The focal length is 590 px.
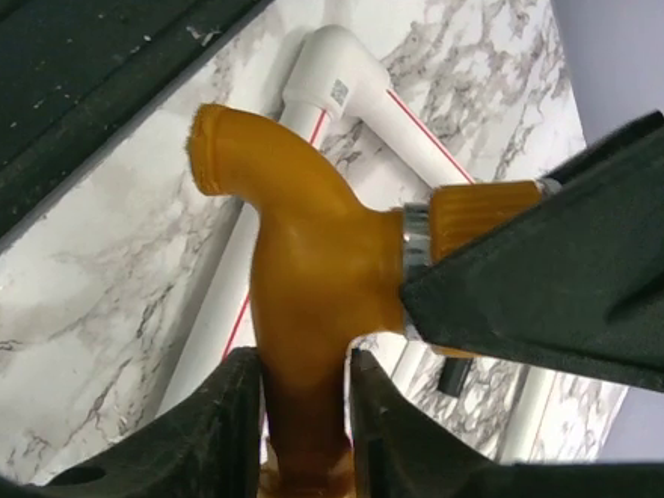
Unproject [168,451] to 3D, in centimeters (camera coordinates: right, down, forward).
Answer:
(-2.3, 2.8, 8.1)

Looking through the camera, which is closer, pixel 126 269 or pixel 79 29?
pixel 79 29

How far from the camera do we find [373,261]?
120mm

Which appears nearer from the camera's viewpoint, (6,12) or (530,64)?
(6,12)

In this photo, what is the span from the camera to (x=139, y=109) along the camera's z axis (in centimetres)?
27.3

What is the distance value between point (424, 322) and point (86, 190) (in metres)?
0.196

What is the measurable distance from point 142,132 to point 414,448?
229 mm

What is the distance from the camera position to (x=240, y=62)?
0.306 m

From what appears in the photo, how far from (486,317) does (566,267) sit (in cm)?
1.6

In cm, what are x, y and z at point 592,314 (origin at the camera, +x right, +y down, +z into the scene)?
(4.4, 1.1, 9.9)

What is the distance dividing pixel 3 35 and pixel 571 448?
0.697 m

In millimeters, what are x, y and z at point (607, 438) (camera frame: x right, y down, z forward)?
(378, 260, 793)

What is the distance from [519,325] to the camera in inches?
4.00

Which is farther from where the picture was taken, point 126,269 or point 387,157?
point 387,157

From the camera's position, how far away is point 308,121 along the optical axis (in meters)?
0.307

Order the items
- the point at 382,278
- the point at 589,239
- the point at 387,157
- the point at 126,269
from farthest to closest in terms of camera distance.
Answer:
the point at 387,157 > the point at 126,269 > the point at 382,278 > the point at 589,239

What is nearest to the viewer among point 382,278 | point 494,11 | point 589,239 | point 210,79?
point 589,239

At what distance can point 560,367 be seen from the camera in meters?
0.104

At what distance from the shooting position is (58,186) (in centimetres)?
24.9

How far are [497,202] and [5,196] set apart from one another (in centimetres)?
20.3

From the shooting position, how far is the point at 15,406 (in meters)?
0.243

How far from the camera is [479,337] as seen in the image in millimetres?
104

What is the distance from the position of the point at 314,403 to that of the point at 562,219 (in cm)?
6.8
